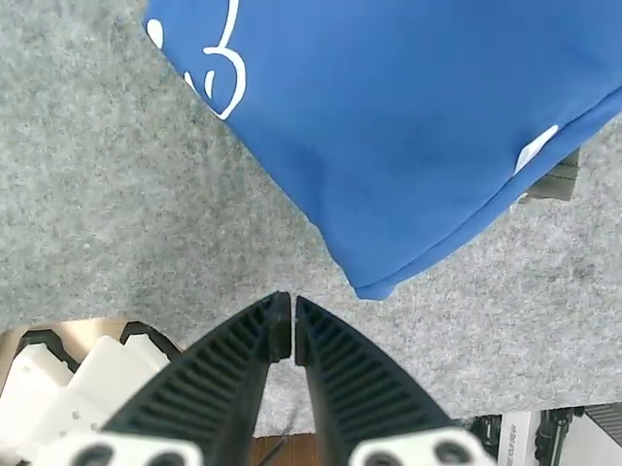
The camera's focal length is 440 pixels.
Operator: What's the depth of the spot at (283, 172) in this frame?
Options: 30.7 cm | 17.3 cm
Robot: 17.3 cm
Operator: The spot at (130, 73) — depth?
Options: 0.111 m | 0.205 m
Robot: 0.205 m
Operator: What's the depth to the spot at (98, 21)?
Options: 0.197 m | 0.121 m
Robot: 0.197 m
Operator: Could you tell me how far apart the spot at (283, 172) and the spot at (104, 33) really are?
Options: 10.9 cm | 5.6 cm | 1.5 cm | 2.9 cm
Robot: 10.9 cm
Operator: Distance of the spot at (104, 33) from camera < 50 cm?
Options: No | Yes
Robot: Yes
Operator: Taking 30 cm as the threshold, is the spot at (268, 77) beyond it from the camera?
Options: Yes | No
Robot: No
